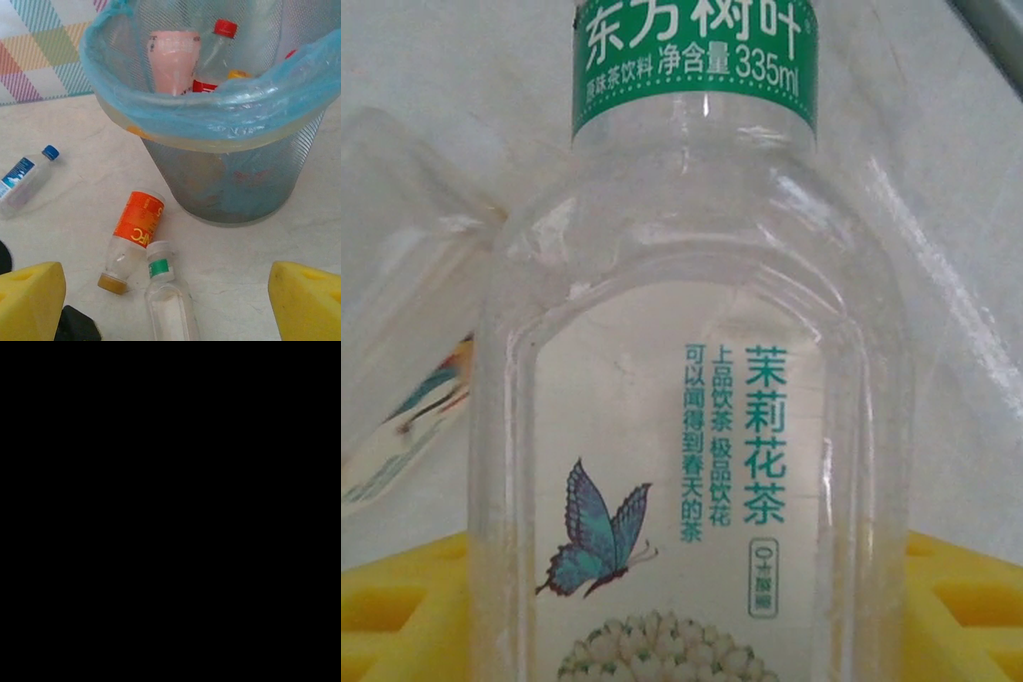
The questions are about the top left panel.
Query: Is the gripper going to be short of the orange bottle at pixel (133, 231) even after moving 5 in in the direction it points?
Result: yes
Query: Is the target, the orange bottle at pixel (133, 231), left or right of where the fingers are? Reply in plain English.
Result: Should be left.
